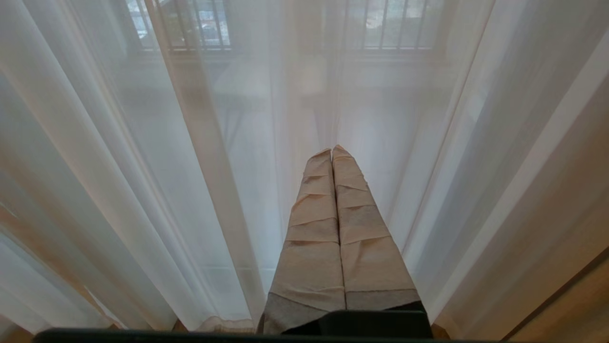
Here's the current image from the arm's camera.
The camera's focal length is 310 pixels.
Please tell me the depth of the curtains at (200, 157) as seen from the camera. (Unit: cm) -> 63.4
Quick one: depth of point (328, 98)? (Unit: cm) -> 55.5
Depth-wise, how much farther is point (159, 272) than point (285, 118)? (Unit: cm) -> 30.1
How far from the camera would you say point (151, 310) is? (Unit: cm) -> 98.5
is point (113, 265) closer than 200 cm to the camera -> Yes
If I'm looking through this camera, how far away is point (54, 159)? (Unit: cm) -> 60.0
